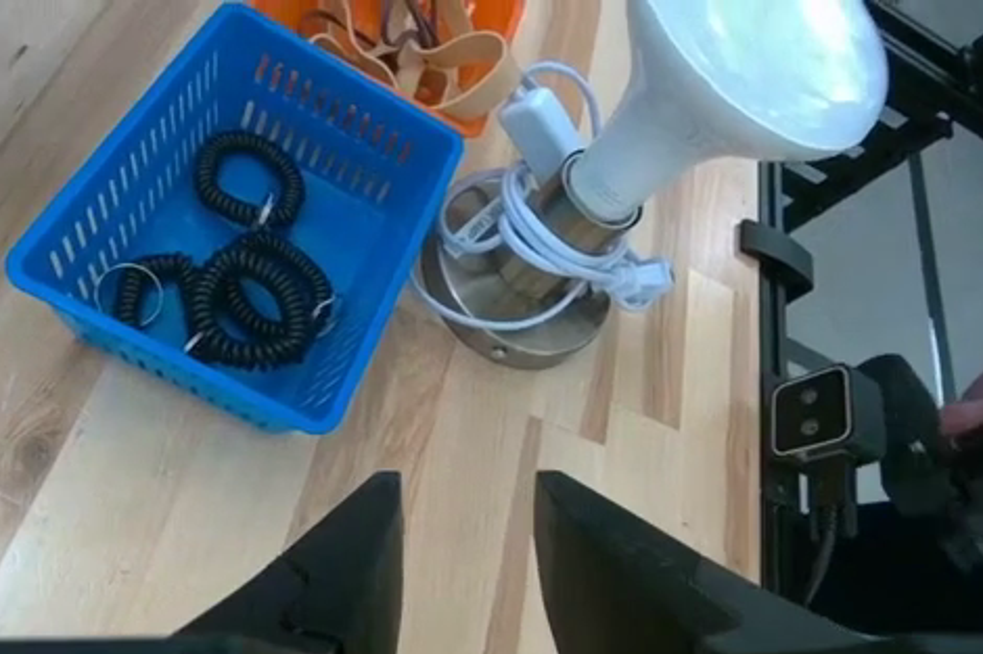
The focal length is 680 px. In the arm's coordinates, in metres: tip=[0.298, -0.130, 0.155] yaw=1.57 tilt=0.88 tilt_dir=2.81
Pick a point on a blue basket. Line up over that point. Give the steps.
Blue basket: at (249, 80)
Where the gripper would land: (277, 626)
Offset right in the picture: about -0.041 m
Offset up in the picture: about 0.217 m
Picture right, in the arm's axes = (cos(yaw), sin(yaw)) = (cos(1.57), sin(1.57)) = (0.001, 1.000)
Picture up, in the arm's axes = (-sin(yaw), cos(yaw)) = (-1.000, 0.001)
Move = offset right * picture right + offset up * picture up = -0.041 * (0.001, 1.000) + 0.217 * (-1.000, 0.001) = (-0.217, -0.041) m
Goal = tip + move = (0.298, -0.130) + (-0.217, -0.041) = (0.081, -0.171) m
Distance to move = sqrt((-0.217)^2 + (-0.041)^2) = 0.221 m
Lined up before the move (within 0.02 m)? 0.221 >= 0.02, so no
